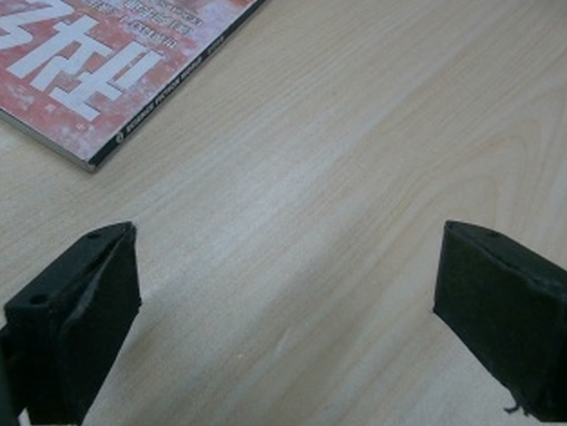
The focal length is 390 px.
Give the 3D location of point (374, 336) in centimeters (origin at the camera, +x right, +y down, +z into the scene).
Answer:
(2.7, 3.8, 12.2)

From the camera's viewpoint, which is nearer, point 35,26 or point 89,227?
point 89,227

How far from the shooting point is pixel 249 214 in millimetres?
133

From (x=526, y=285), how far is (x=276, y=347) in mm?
68

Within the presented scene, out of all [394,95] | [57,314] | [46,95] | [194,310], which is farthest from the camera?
[394,95]

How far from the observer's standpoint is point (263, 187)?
13.9 cm

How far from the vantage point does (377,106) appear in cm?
16.5

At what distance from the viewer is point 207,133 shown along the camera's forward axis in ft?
0.476

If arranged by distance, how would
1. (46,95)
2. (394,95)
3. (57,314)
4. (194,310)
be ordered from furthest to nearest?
(394,95), (46,95), (194,310), (57,314)

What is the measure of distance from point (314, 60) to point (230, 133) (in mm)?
54

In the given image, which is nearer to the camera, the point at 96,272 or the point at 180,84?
the point at 96,272

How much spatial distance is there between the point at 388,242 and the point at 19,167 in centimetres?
12.7

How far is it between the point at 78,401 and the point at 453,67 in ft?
0.628

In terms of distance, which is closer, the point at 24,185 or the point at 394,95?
the point at 24,185

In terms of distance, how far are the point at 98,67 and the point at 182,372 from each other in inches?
4.53

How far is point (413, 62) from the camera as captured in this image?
181 mm

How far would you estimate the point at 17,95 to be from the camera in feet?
0.442

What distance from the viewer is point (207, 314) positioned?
115 mm

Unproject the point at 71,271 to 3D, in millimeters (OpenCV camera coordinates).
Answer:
(-38, 10, 68)

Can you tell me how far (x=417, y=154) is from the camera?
15.6 cm

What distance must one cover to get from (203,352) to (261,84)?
0.106 m

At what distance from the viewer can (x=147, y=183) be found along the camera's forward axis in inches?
5.17

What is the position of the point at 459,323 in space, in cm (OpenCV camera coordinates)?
(3.7, 2.3, 8.6)
